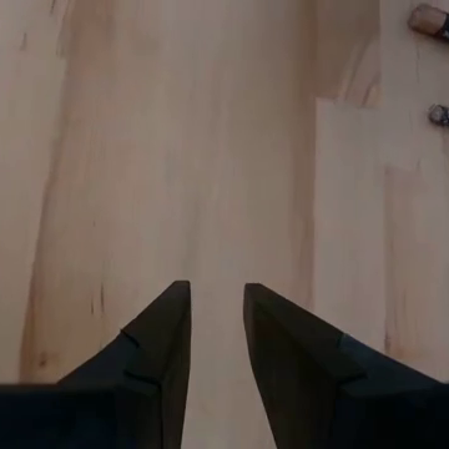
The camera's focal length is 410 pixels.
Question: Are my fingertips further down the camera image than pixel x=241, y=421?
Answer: no

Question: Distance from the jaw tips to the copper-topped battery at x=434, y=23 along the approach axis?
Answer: 19.5 cm

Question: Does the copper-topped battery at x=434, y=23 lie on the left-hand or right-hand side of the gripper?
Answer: right

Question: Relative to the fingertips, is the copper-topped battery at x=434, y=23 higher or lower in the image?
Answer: higher

